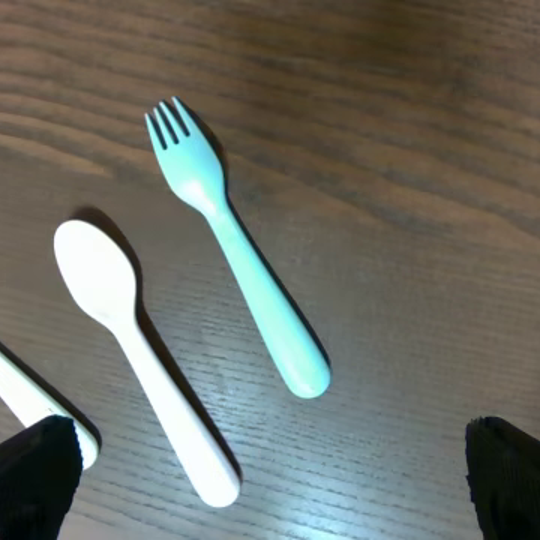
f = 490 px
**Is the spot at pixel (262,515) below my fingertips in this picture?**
Yes.

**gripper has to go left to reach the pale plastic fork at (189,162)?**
Yes.

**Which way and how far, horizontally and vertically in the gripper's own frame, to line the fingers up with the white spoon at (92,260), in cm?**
8.3 cm left and 2.7 cm down.

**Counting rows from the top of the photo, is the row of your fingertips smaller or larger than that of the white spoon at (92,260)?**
Larger.

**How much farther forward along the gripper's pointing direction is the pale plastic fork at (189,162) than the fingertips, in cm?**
Approx. 15.6 cm.

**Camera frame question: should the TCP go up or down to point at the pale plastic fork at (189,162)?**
Up.

